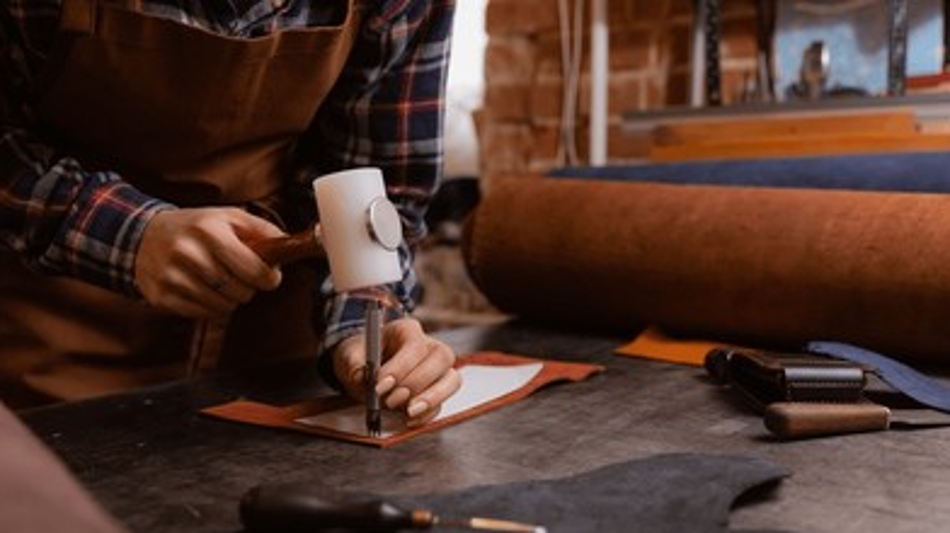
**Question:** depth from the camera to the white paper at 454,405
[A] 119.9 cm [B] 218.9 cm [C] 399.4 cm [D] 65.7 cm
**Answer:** [A]

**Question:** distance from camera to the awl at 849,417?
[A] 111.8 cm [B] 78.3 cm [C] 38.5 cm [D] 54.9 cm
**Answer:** [A]

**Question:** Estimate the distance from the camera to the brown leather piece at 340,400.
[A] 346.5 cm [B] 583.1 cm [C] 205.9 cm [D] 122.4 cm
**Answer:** [D]

